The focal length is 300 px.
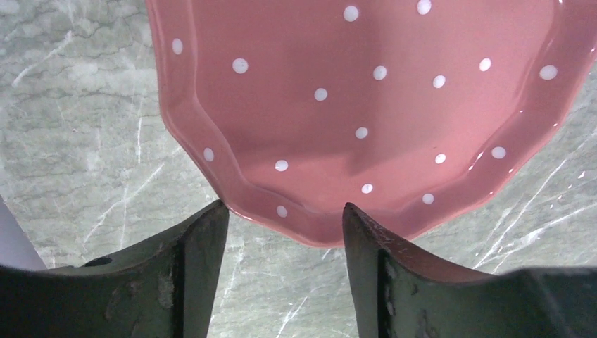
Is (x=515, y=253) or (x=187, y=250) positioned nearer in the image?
(x=187, y=250)

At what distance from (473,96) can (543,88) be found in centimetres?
3.6

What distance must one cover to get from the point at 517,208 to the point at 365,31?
0.632 ft

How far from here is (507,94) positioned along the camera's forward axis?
6.38 inches

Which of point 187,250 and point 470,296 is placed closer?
point 470,296

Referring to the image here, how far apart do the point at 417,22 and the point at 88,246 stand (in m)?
0.26

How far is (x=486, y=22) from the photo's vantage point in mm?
145

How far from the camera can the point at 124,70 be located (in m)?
0.16

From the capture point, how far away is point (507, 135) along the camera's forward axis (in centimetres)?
16.7

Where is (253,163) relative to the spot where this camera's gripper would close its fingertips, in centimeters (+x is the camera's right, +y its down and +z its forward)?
(-1.8, -2.1, 1.2)

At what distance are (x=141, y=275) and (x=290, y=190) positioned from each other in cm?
11.0

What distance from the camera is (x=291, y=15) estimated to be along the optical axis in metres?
0.14

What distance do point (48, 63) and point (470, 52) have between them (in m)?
0.21

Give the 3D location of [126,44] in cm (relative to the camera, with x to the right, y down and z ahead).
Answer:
(-8.7, -6.4, 15.3)

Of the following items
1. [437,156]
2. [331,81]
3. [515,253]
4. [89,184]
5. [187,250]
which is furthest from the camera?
[515,253]

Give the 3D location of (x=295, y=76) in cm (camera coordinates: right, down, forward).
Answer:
(-0.1, -4.6, 14.7)

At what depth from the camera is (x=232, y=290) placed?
261mm

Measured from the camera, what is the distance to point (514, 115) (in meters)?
0.17

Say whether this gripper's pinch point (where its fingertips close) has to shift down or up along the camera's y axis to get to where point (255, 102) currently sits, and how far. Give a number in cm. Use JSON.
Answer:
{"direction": "up", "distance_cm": 5.1}

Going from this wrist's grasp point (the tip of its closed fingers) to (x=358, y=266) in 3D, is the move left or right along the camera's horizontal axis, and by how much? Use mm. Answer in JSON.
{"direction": "right", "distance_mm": 28}

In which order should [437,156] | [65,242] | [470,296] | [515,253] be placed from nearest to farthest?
[470,296]
[437,156]
[65,242]
[515,253]

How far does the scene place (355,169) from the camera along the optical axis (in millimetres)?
172

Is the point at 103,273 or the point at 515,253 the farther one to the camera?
the point at 515,253

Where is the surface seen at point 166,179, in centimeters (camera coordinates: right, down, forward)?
(-8.5, 0.6, 19.7)

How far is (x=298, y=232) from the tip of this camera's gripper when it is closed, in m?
0.02

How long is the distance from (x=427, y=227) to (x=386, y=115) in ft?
0.23

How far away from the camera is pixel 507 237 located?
9.93 inches
